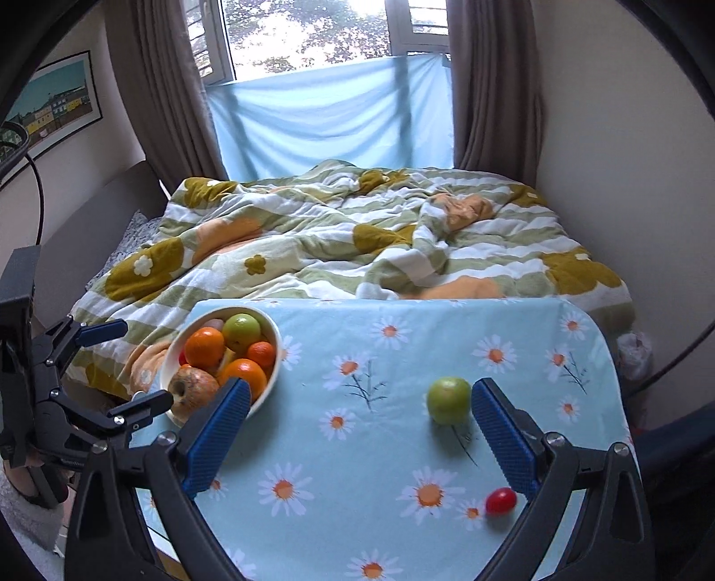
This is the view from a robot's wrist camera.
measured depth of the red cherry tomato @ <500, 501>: 19.1 centimetres.
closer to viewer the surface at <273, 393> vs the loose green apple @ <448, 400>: The loose green apple @ <448, 400>.
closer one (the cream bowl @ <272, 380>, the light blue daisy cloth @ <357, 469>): The light blue daisy cloth.
